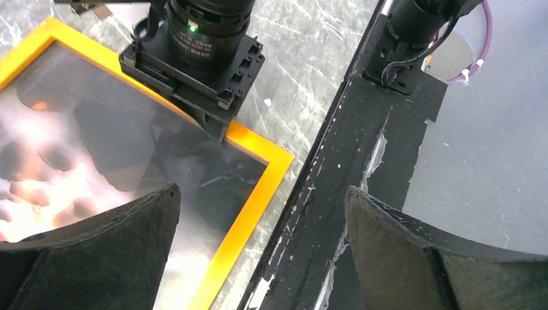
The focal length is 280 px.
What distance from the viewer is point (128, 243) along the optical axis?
9.6 centimetres

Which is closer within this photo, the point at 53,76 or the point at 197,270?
the point at 197,270

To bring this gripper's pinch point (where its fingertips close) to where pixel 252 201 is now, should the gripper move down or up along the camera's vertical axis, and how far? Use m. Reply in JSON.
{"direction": "down", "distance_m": 0.031}

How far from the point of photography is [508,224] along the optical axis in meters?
0.330

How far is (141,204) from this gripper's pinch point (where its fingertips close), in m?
0.061

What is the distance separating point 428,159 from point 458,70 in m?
0.150

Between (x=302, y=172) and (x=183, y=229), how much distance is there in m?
0.144

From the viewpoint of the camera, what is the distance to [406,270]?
3.11 inches

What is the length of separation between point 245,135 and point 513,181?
0.340 metres

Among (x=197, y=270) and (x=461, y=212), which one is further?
(x=461, y=212)

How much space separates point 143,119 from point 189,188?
0.098 meters

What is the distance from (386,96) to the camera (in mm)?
364

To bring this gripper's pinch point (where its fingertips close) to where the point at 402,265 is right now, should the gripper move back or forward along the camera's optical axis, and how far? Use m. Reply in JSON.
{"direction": "back", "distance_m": 0.068}

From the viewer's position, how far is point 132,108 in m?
0.321

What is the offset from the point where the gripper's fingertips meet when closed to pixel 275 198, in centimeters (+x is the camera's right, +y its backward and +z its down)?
(0.9, -16.3, 2.9)

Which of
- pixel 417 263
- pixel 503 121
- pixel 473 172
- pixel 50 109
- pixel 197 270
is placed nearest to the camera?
pixel 417 263

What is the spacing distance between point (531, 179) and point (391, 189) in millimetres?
193

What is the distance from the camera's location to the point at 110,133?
0.306 metres

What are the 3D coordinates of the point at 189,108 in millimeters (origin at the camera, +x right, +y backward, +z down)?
(-83, -274, -47)

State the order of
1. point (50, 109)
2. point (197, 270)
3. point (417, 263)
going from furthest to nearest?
point (50, 109) → point (197, 270) → point (417, 263)

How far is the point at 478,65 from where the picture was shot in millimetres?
387

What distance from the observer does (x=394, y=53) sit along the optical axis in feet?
1.208

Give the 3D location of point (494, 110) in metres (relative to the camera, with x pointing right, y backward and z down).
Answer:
(0.301, -0.376, -0.063)

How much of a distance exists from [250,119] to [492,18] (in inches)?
16.41

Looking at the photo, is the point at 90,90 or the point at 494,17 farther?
the point at 494,17

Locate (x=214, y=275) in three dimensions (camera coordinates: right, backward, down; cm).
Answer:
(-5.9, -27.8, 11.9)

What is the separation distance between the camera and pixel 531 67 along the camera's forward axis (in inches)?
16.04
